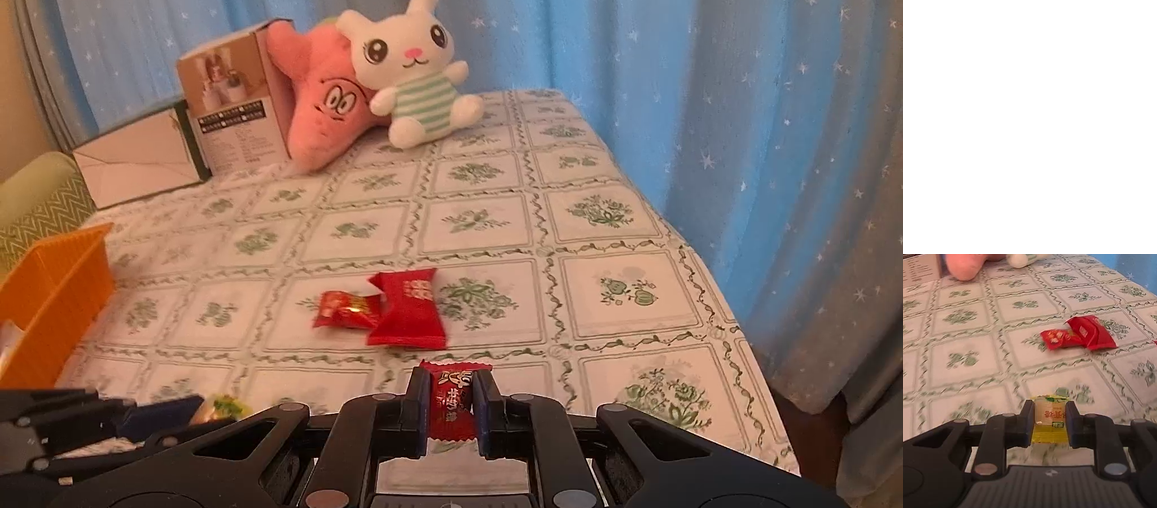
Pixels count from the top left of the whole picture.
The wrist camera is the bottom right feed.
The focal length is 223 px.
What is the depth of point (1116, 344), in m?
0.274
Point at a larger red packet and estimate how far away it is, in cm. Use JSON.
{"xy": [1094, 335], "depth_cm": 25.5}
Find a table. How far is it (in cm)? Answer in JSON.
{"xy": [985, 353], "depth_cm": 25.1}
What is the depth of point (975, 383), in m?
0.217
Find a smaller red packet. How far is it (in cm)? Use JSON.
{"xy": [1059, 338], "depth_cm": 25.5}
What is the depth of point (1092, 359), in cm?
25.1
